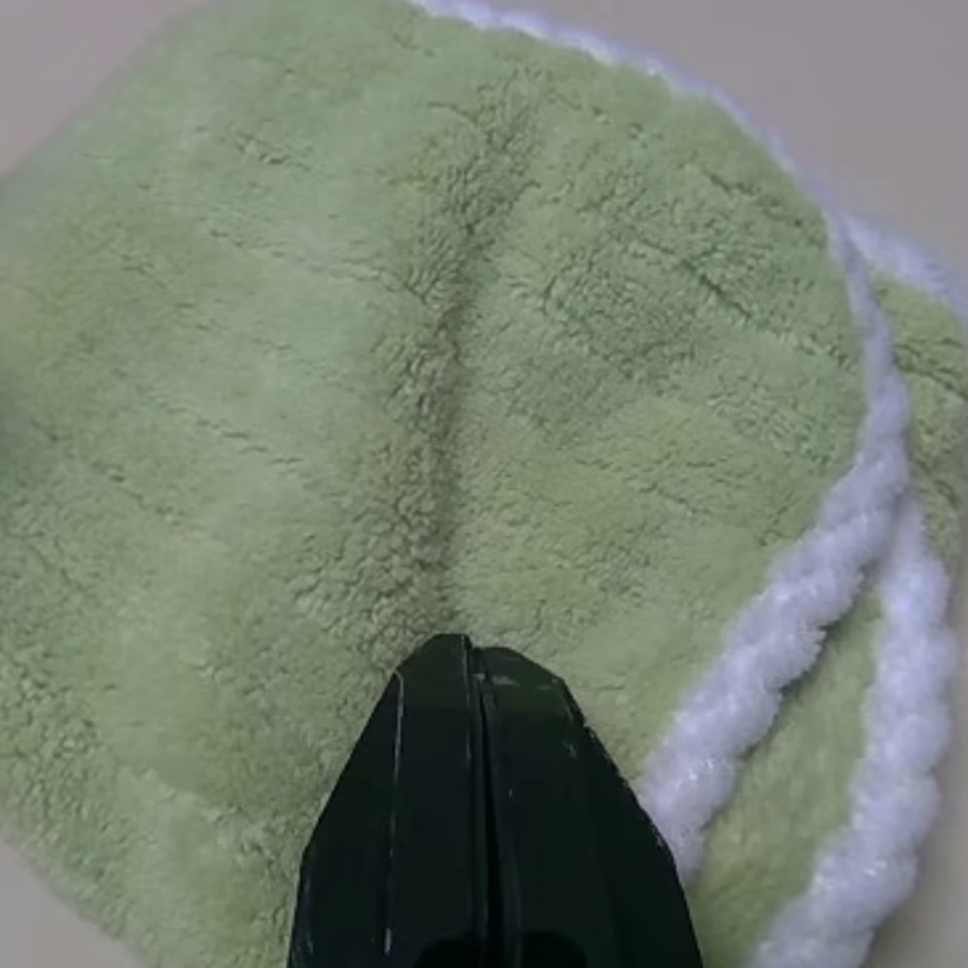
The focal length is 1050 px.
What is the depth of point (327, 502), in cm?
12.9
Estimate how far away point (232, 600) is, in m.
0.126
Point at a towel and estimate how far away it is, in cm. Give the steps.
Pixel: (404, 316)
Endpoints: (62, 895), (797, 167)
Apparent span = √((797 - 62)² + (895 - 167)²) = 1035 px
True span ≈ 13.6 cm
Distance from the camera = focal length · true span / apparent span = 1050 · 13.6 / 1035 = 13.8 cm
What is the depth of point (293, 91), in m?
0.159
